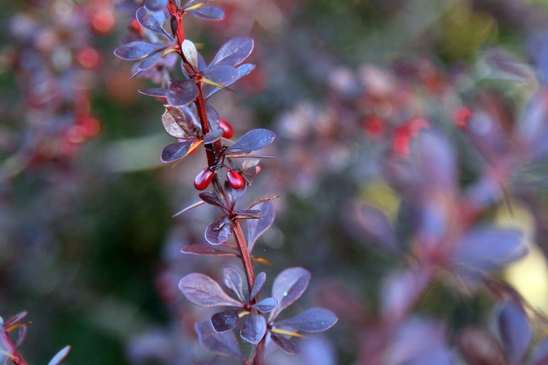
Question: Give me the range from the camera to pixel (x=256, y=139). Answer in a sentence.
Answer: From the viewpoint of this photo, pixel (x=256, y=139) is 7.4 in away.

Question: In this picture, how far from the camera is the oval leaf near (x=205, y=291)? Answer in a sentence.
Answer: The distance between the lens and the oval leaf near (x=205, y=291) is 7.8 in.

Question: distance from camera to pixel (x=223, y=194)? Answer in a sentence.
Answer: Along the camera's viewing axis, pixel (x=223, y=194) is 7.8 in out.

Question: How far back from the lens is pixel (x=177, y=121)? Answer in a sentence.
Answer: Pixel (x=177, y=121) lies at roughly 7.5 in from the camera.

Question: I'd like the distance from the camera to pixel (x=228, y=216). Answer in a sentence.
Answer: The range from the camera to pixel (x=228, y=216) is 7.6 in.

